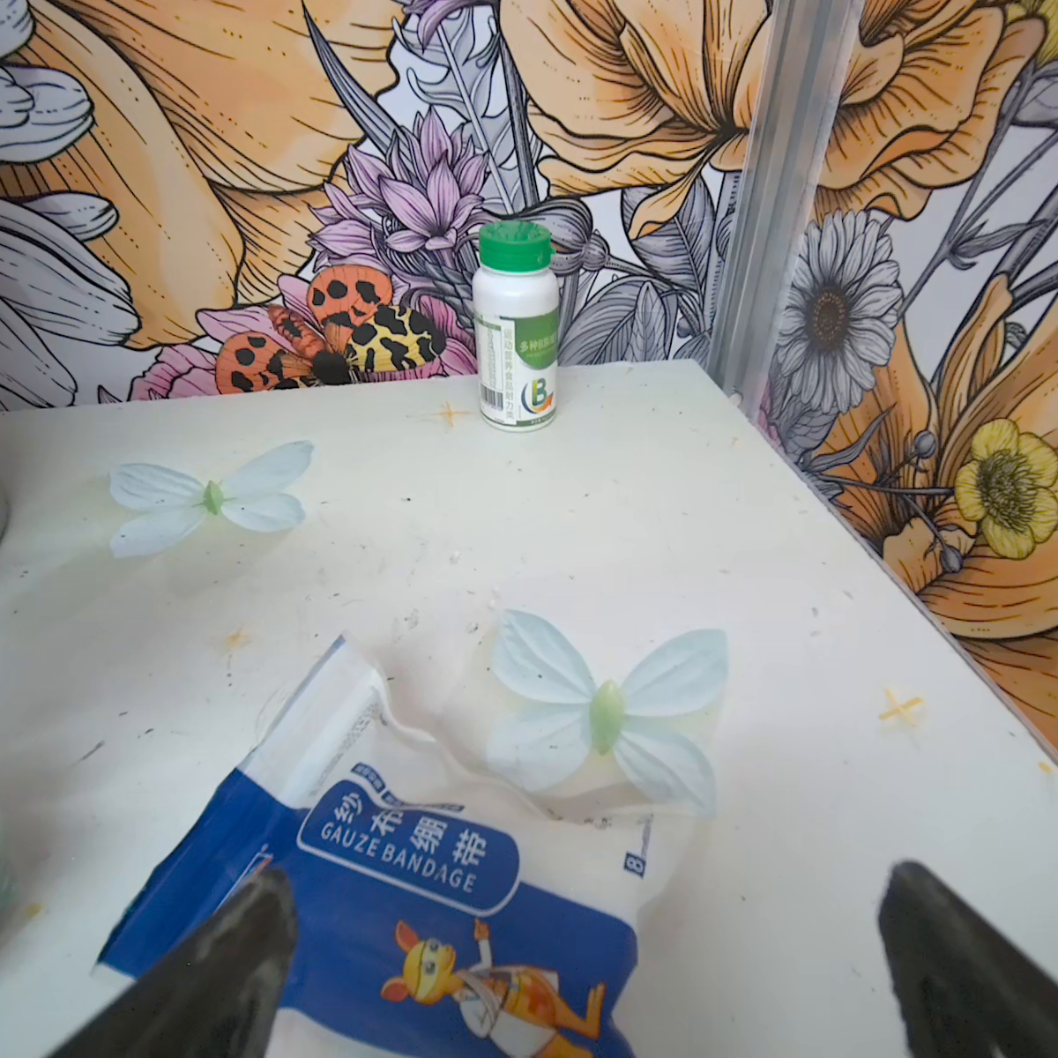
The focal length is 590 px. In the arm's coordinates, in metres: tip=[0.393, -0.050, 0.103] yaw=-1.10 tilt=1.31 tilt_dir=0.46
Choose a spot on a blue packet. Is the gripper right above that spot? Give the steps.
Blue packet: pixel (472, 905)
Going straight down, the gripper lands at: (579, 1006)
Offset right in the picture ≈ -0.027 m
Offset up in the picture ≈ 0.018 m
Picture right, in the arm's axes = (cos(yaw), sin(yaw)) = (cos(-1.10), sin(-1.10)) = (0.454, -0.891)
Picture up, in the arm's axes = (-sin(yaw), cos(yaw)) = (0.891, 0.454)
Move = offset right * picture right + offset up * picture up = -0.027 * (0.454, -0.891) + 0.018 * (0.891, 0.454) = (0.004, 0.032) m
Goal = tip + move = (0.393, -0.050) + (0.004, 0.032) = (0.397, -0.018) m
Distance to move = sqrt(0.004^2 + 0.032^2) = 0.032 m
Lined up (within 0.02 m)? 0.032 >= 0.02, so no
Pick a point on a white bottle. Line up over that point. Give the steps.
White bottle: pixel (512, 277)
Going straight down, the gripper lands at: (579, 1006)
Offset right in the picture ≈ -0.046 m
Offset up in the picture ≈ 0.303 m
Picture right, in the arm's axes = (cos(yaw), sin(yaw)) = (cos(-1.10), sin(-1.10)) = (0.454, -0.891)
Picture up, in the arm's axes = (-sin(yaw), cos(yaw)) = (0.891, 0.454)
Move = offset right * picture right + offset up * picture up = -0.046 * (0.454, -0.891) + 0.303 * (0.891, 0.454) = (0.249, 0.179) m
Goal = tip + move = (0.393, -0.050) + (0.249, 0.179) = (0.642, 0.129) m
Distance to move = sqrt(0.249^2 + 0.179^2) = 0.307 m
Lined up already (within 0.02 m)? 0.307 >= 0.02, so no
